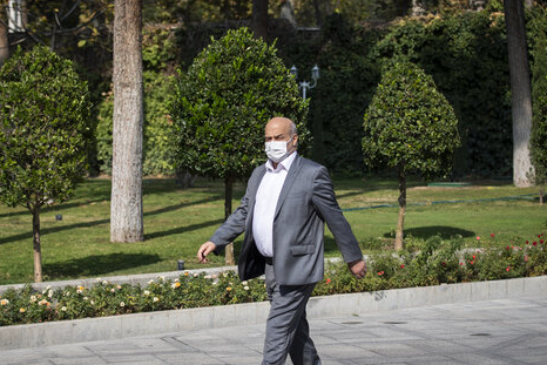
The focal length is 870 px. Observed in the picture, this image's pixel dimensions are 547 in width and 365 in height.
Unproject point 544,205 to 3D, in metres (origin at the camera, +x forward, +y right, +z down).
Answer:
(20.47, 6.31, 0.55)

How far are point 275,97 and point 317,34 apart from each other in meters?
17.8

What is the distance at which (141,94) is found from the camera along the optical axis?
15927 millimetres

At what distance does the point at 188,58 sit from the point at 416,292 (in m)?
20.4

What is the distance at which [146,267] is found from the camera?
12817mm

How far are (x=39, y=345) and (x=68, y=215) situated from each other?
11409 mm

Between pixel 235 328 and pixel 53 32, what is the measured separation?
57.6 ft

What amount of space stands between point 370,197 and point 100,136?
10.9 m

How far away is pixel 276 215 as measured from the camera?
581 centimetres

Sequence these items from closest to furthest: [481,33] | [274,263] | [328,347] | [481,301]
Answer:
1. [274,263]
2. [328,347]
3. [481,301]
4. [481,33]

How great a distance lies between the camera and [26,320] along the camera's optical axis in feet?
28.2

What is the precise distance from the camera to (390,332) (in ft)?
29.1

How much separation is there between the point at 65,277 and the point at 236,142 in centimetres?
307

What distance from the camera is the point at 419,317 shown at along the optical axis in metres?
9.77

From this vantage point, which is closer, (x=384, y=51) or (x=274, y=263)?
(x=274, y=263)

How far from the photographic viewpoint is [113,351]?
800cm

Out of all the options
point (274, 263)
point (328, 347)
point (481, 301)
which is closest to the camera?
point (274, 263)

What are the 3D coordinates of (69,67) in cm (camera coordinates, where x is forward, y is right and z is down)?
(1136, -267, -151)

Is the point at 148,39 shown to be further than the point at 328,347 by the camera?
Yes

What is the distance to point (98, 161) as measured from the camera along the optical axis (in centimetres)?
3050

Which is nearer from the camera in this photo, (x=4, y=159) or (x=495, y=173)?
(x=4, y=159)

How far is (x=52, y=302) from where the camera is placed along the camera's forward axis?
911cm

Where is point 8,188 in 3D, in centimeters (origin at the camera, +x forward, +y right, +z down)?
(1113, -342, 7)
